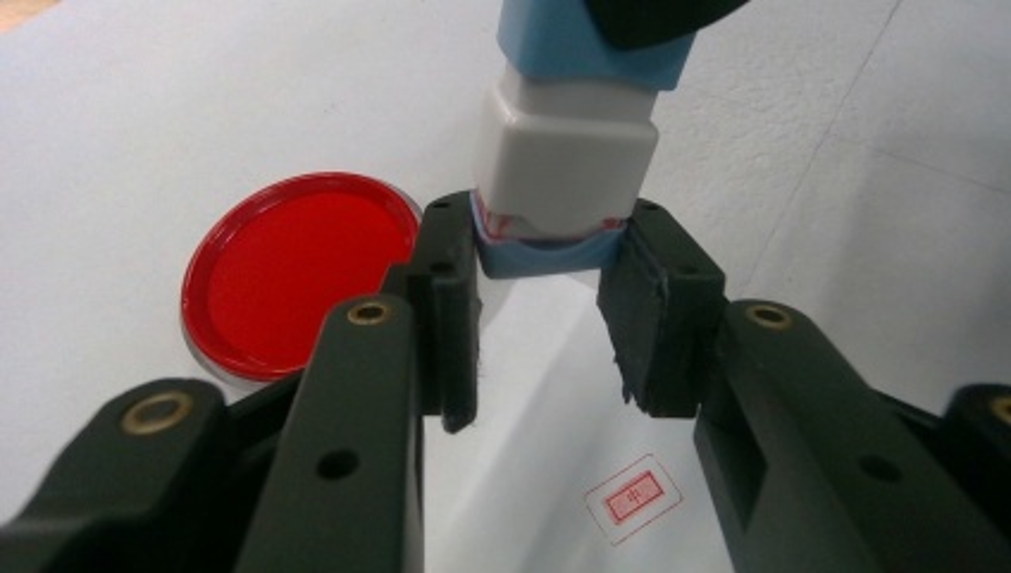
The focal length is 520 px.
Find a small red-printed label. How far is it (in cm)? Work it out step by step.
Position in the image: (633, 495)
Edges: (595, 522), (669, 474)
Size in the image = √((669 - 595)² + (522 - 474)²) = 88 px
True size ≈ 2.3 cm
Distance = focal length × true size / size in the image = 520 × 2.3 / 88 = 13.6 cm
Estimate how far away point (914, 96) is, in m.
0.199
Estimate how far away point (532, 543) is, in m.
0.127
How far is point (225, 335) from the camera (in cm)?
15.1
